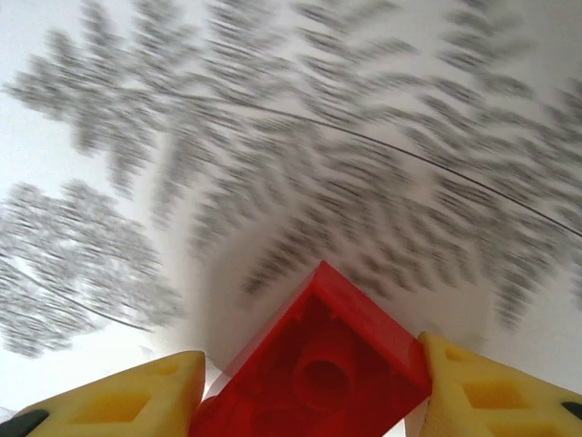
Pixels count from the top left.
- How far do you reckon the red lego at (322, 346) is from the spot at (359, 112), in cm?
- 5.3 centimeters
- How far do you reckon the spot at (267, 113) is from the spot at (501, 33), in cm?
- 5.5 centimeters
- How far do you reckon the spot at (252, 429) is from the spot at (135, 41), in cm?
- 9.5 centimeters
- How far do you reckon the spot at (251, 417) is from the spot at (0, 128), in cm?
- 9.9 centimeters
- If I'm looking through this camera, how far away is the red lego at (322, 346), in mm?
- 78 millimeters
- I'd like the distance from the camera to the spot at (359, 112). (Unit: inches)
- 3.4 inches
